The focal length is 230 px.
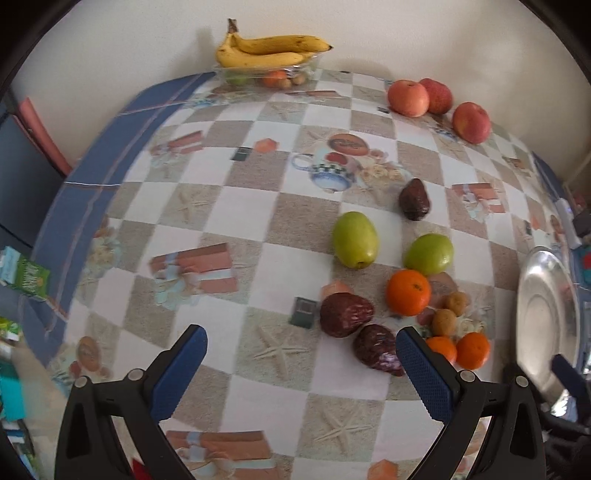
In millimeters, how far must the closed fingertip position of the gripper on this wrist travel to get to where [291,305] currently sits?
54

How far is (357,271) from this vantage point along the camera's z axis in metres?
0.196

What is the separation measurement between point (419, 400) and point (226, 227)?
24.3 cm

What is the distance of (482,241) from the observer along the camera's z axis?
20.6 cm

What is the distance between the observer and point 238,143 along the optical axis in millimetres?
254

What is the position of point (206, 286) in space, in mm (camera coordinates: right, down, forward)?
(-83, 24, 190)

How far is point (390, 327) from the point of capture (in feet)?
0.577

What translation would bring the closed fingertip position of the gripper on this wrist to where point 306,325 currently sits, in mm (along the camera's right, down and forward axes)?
(6, 19, 48)

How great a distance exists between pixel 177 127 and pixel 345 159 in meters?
0.268

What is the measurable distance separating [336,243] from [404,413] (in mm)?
160

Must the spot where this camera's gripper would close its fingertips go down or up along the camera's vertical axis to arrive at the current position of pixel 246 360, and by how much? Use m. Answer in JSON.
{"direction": "down", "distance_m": 0.048}

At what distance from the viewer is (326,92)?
0.309 meters

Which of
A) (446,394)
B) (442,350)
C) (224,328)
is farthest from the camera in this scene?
(224,328)

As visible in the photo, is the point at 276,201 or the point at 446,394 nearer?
the point at 446,394

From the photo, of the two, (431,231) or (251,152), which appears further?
(251,152)

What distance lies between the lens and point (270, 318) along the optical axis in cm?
18.1

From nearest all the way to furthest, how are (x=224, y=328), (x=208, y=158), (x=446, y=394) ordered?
(x=446, y=394)
(x=224, y=328)
(x=208, y=158)

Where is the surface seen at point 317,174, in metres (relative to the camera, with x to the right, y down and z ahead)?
(0.020, -0.093, 0.235)

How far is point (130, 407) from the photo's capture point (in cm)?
4.4

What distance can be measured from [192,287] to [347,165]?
20.8 centimetres

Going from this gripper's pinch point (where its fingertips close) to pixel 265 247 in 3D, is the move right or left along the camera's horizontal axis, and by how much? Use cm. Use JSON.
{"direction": "left", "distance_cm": 3.0}

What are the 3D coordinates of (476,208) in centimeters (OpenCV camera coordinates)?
(22.8, -6.6, 22.0)

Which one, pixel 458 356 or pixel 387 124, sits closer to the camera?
pixel 458 356

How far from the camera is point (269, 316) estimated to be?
18.1 centimetres

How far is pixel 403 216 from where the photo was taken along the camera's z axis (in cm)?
21.7

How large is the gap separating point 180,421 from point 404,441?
7.76 inches

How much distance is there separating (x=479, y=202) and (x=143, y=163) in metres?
0.473
